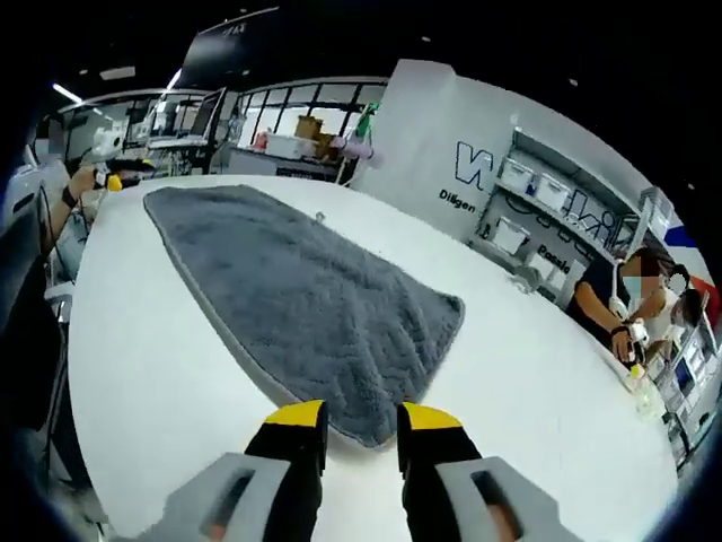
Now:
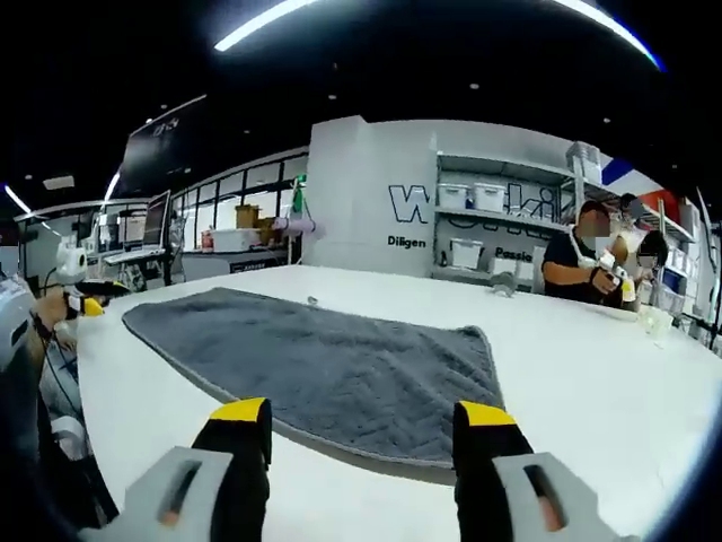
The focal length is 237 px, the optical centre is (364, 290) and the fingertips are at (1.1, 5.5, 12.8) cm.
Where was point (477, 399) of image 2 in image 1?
[404, 369]
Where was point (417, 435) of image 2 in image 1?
[310, 368]
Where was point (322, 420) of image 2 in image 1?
[243, 316]
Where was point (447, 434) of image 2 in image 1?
[341, 383]
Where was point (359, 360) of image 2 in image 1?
[321, 281]
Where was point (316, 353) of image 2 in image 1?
[289, 262]
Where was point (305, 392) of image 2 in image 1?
[248, 287]
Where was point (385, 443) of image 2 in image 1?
[278, 360]
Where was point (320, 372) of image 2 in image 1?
[278, 276]
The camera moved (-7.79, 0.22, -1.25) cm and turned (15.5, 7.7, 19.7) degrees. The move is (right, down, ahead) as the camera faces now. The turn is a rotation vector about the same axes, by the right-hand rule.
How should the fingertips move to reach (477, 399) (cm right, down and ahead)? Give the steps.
Match in image 1: (404, 369)
Lens distortion: too large to triangulate
Depth by eye ≈ 21.4 cm
Right of the camera ≈ 12.2 cm
Down from the camera ≈ 11.6 cm
Offset = (right, down, depth) − fingertips = (12.2, 11.6, 21.4) − (1.1, 5.5, 12.8) = (11.1, 6.1, 8.6) cm
Would the fingertips close on that exact spot? no
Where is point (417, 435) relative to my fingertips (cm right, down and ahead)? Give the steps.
Match in image 1: (310, 368)
Lens distortion: too large to triangulate
Depth by eye ≈ 16.9 cm
Right of the camera ≈ 4.5 cm
Down from the camera ≈ 12.2 cm
Offset = (right, down, depth) − fingertips = (4.5, 12.2, 16.9) − (1.1, 5.5, 12.8) = (3.4, 6.7, 4.1) cm
Would the fingertips close on that exact spot? no
